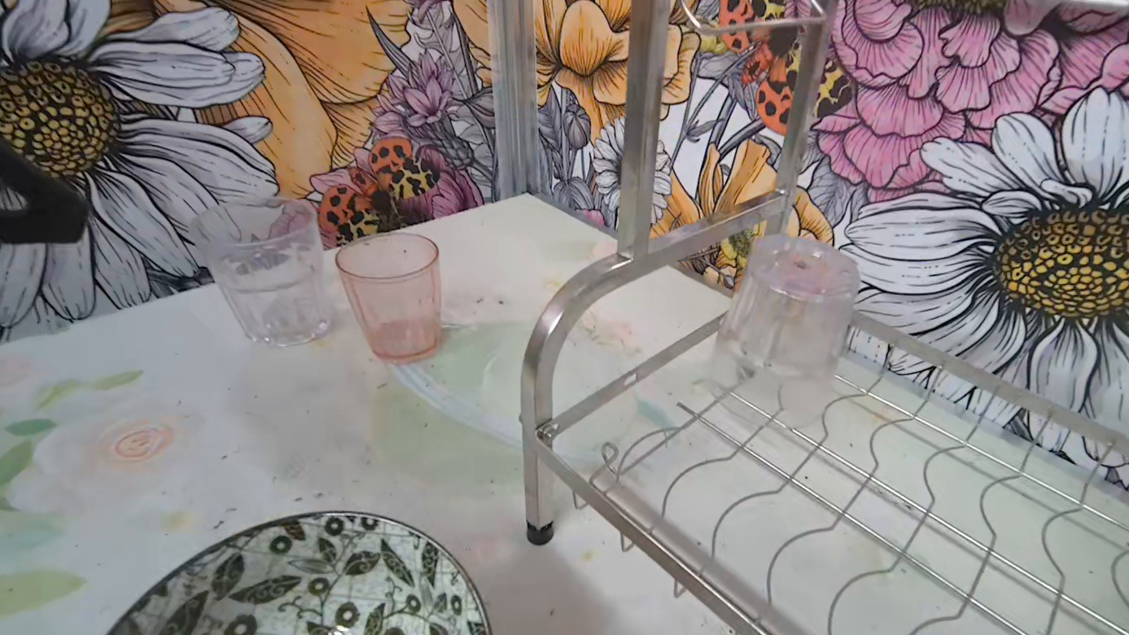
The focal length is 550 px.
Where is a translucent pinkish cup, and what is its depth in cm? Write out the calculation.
Position in the image: (404, 307)
Edge pixels: (353, 308), (439, 286)
Size in the image = sqrt((439 - 353)**2 + (308 - 286)**2) = 89 px
Physical size ~ 6.4 cm
Depth = focal length * physical size / size in the image = 550 * 6.4 / 89 = 39.6 cm
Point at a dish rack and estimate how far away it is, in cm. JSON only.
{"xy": [871, 531], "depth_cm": 35.7}
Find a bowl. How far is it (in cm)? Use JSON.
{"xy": [317, 592], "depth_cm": 21.6}
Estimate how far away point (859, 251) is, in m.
0.508
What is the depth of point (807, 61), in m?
0.337
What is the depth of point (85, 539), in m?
0.309
